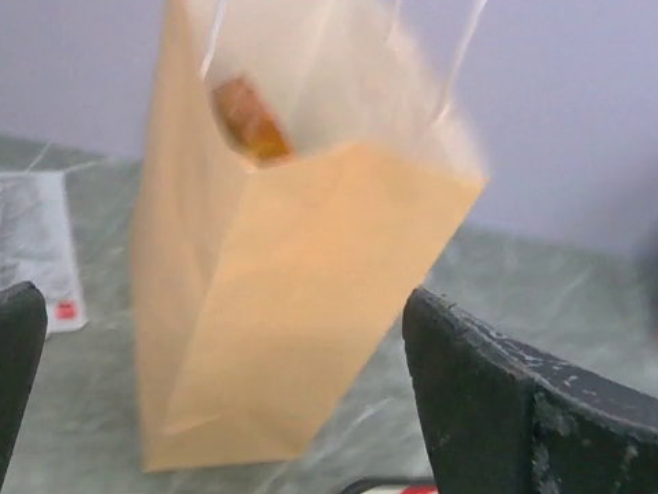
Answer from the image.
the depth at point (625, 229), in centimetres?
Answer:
72.5 cm.
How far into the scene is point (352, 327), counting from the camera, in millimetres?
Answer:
315 mm.
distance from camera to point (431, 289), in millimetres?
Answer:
599 mm.
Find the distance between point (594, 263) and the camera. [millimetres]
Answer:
722 mm.
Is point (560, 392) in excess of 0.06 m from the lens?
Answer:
Yep.
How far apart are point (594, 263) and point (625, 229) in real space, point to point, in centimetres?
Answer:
5.3 cm.
